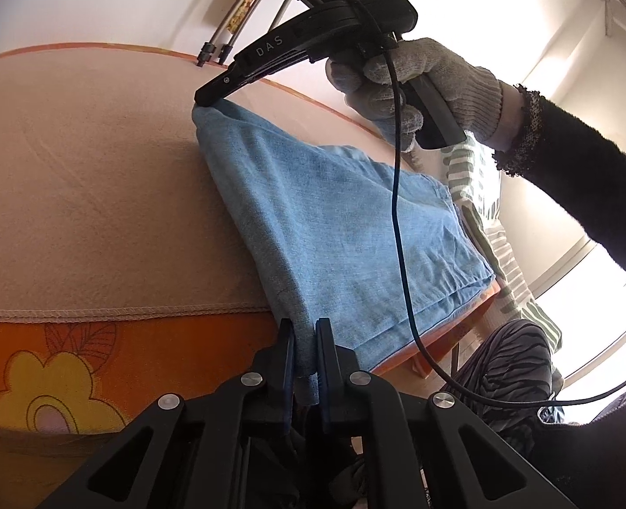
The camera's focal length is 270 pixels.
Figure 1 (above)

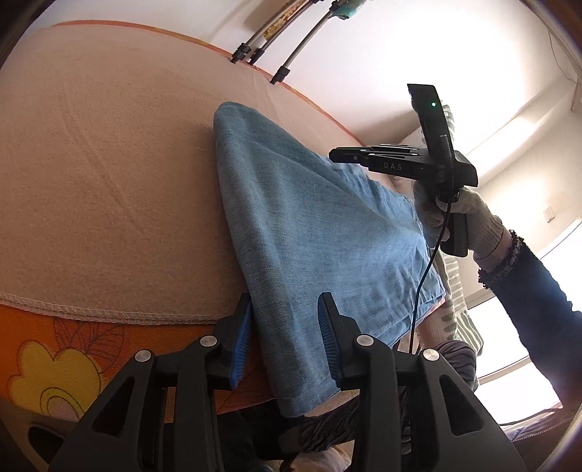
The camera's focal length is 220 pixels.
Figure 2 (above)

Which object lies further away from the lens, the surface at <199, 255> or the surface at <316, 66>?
The surface at <316, 66>.
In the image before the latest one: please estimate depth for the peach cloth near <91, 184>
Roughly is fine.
12 centimeters.
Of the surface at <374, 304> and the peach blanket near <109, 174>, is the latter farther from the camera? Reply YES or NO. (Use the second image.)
NO.
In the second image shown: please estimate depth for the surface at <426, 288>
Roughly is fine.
31 centimeters.
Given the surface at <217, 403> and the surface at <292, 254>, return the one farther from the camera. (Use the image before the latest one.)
The surface at <292, 254>.
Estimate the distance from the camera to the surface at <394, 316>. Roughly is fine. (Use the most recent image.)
22 centimeters.
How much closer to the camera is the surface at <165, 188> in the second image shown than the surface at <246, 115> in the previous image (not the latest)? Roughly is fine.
8 centimeters.
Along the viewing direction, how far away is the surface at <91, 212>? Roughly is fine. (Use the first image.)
12 centimeters.
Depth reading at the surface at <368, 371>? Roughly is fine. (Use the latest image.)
6 centimeters.
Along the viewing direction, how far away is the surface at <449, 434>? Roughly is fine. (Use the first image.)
5 centimeters.
